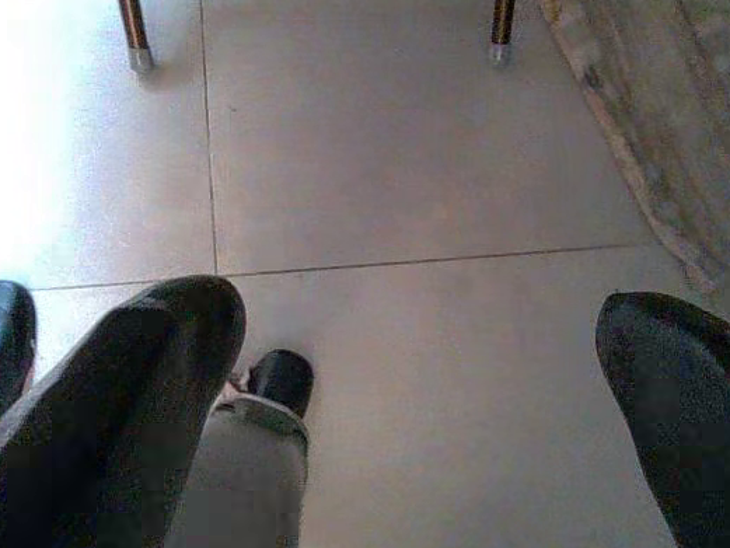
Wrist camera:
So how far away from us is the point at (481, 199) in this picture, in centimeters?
Looks like 64.2cm.
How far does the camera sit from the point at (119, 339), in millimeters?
Maybe 70mm.
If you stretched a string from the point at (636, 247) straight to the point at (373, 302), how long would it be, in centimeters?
Just about 31.3cm.
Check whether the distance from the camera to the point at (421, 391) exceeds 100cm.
no
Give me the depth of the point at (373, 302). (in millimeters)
About 619mm.
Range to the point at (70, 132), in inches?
Approximately 24.4in.
